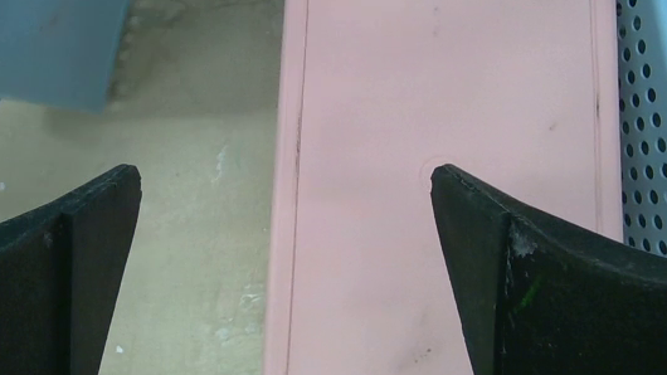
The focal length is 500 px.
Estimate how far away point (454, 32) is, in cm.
28.6
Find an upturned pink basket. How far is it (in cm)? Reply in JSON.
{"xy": [444, 130], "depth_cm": 27.9}
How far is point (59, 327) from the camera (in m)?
0.099
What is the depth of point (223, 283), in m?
0.367
